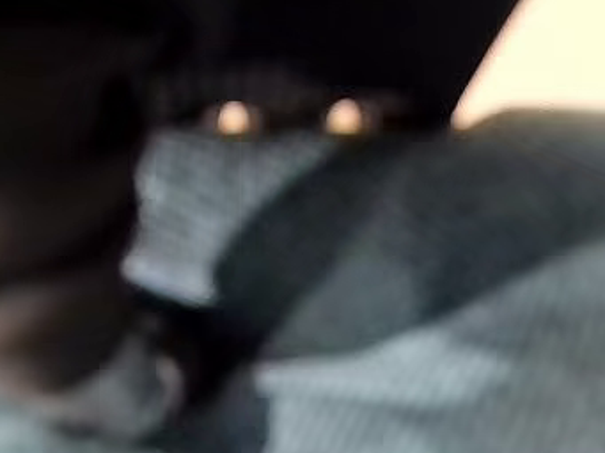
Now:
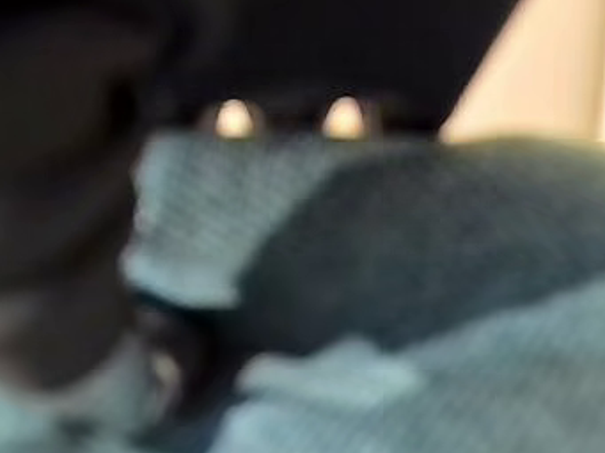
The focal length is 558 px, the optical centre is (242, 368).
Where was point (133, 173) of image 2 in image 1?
on the gripper
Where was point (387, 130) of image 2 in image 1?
on the gripper
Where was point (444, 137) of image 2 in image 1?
on the gripper
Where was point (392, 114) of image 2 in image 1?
on the gripper
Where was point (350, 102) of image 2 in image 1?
on the gripper
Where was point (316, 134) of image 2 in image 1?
on the gripper
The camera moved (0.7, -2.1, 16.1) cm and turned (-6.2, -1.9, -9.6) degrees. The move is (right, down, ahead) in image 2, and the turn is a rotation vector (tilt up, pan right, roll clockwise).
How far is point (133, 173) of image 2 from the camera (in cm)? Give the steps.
Match in image 1: it moves with the camera, so can't triangulate
Depth by eye ≈ 5.9 cm
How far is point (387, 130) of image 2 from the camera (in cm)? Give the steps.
Match in image 1: it moves with the camera, so can't triangulate
Depth by eye ≈ 9.1 cm
